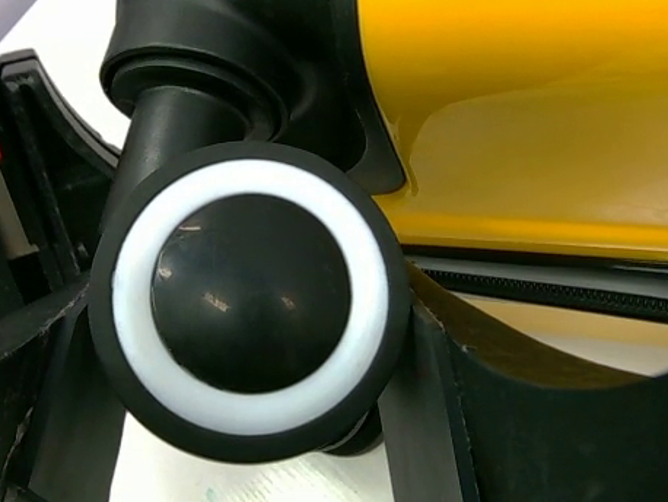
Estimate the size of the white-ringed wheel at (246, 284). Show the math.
True size ≈ 5.6 cm
Edge pixels: (229, 143), (269, 460)
Size in the image = sqrt((269 - 229)^2 + (460 - 143)^2) = 320 px
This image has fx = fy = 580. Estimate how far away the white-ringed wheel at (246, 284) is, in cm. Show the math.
Distance = focal length * true size / size in the image = 580 * 5.6 / 320 = 10.2 cm
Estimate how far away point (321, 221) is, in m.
0.10
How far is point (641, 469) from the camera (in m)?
0.05
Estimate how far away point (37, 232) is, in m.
0.19
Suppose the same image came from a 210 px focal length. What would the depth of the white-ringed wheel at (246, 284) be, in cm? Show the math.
Distance = focal length * true size / size in the image = 210 * 5.6 / 320 = 3.7 cm
